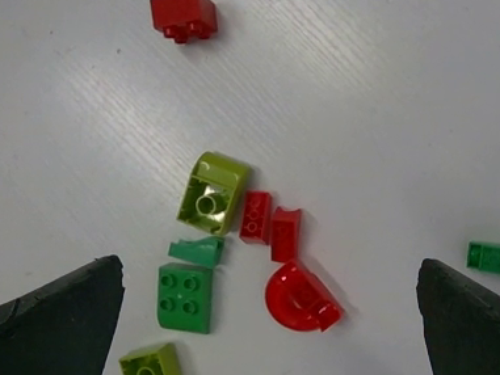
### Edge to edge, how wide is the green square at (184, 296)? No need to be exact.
approximately 36 millimetres

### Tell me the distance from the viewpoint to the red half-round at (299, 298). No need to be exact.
approximately 326 millimetres

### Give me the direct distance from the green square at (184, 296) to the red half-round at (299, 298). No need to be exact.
approximately 77 millimetres

